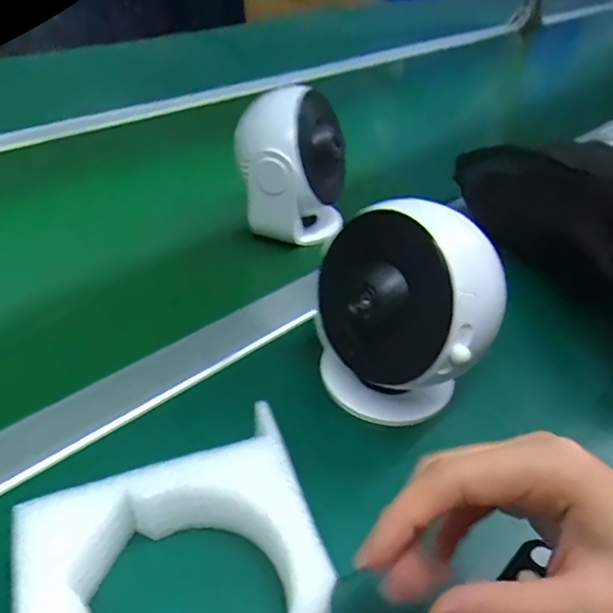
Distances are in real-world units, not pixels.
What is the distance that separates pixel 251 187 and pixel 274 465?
255 millimetres

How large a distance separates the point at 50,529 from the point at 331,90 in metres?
1.49

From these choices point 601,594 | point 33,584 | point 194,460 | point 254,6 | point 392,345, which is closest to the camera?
point 601,594

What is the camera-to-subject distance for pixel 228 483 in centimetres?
25.5

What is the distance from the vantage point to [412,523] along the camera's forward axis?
0.560 ft

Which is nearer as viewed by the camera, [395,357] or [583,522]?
[583,522]

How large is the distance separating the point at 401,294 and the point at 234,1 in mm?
2275

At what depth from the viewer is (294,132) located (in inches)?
16.81

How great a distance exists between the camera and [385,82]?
1469mm

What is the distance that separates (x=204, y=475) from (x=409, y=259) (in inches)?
5.77

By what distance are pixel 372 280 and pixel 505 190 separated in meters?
0.32

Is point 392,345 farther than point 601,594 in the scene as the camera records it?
Yes

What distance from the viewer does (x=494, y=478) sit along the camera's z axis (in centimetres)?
17.2

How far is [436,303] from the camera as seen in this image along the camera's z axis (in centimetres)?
27.3

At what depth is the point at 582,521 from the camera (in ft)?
0.55

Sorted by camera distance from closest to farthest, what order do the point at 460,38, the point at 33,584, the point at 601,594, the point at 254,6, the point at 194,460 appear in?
the point at 601,594
the point at 33,584
the point at 194,460
the point at 460,38
the point at 254,6

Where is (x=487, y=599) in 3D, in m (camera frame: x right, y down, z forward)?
(0.055, 0.088, 0.164)

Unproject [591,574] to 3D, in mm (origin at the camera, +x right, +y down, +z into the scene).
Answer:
(84, 79, 161)

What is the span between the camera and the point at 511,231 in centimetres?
59.4

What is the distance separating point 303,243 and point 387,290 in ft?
0.65

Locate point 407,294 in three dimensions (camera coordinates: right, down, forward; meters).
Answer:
(0.052, -0.006, 0.282)

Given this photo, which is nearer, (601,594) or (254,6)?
(601,594)

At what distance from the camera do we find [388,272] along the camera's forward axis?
0.29m
